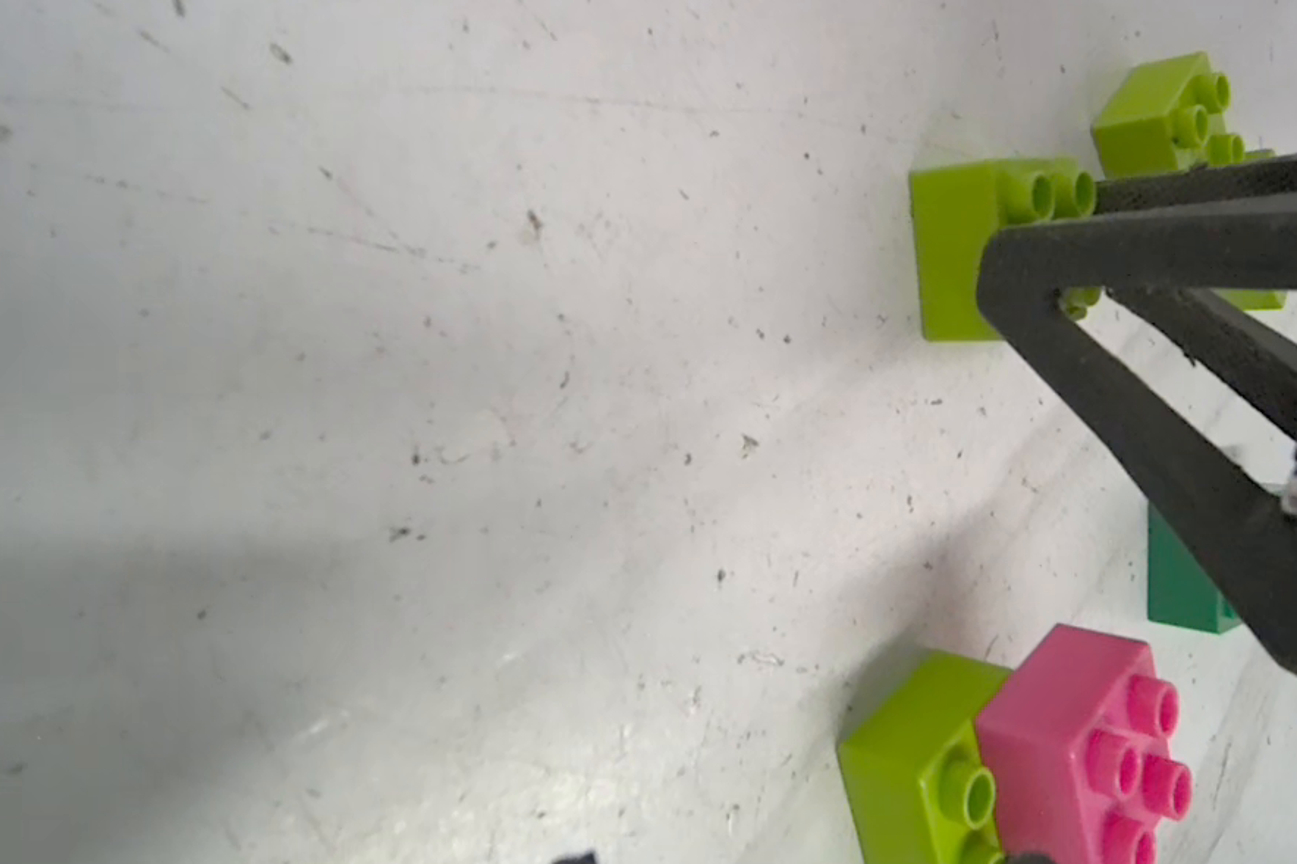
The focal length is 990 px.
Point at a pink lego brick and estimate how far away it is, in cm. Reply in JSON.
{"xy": [1073, 728], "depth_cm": 16.4}
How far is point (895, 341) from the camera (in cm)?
19.1
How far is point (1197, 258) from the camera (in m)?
0.147
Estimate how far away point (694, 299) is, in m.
0.155
